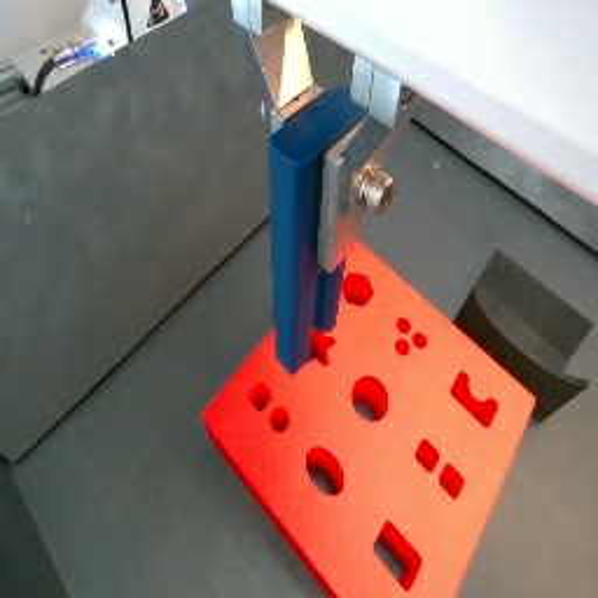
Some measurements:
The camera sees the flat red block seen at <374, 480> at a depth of 12 in.
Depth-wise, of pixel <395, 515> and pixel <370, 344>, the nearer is pixel <395, 515>.
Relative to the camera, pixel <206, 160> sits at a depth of 17 in.
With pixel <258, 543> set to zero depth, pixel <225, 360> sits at 3 in.
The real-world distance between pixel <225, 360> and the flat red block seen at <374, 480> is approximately 7 in.
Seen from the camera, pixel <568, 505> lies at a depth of 14 in.
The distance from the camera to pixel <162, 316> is 17 in.
